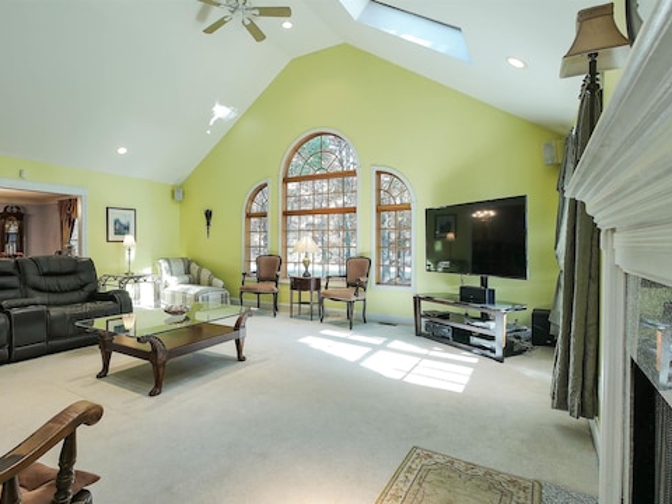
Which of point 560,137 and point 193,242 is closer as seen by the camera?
point 560,137

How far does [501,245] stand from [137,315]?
3.92 metres

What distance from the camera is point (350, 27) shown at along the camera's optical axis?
505 cm

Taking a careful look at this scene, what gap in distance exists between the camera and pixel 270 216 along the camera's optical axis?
6.94 m

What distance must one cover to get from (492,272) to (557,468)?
2456 millimetres

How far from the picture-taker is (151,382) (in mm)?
3204

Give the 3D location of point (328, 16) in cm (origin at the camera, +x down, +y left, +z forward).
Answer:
(-306, 11, 508)

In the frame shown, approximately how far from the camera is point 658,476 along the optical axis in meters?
1.29

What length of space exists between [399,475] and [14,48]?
559 centimetres

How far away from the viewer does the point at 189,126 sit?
669 cm

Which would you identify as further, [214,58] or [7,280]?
[214,58]

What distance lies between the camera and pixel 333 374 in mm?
3550

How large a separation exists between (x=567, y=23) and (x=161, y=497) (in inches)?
148

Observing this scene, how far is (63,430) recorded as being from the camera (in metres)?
1.13

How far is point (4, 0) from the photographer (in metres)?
3.69

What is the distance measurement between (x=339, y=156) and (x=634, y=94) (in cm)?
583

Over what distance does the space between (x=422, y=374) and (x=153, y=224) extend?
19.9 ft

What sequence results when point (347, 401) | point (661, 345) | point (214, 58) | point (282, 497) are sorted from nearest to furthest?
point (661, 345) → point (282, 497) → point (347, 401) → point (214, 58)

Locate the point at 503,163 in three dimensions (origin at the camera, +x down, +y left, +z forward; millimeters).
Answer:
(-1117, -2086, 5061)

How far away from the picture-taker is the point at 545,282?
4.84 m

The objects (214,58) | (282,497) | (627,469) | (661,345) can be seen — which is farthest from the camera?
(214,58)

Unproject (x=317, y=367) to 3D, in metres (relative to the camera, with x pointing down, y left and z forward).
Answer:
(1.10, 0.19, 3.73)
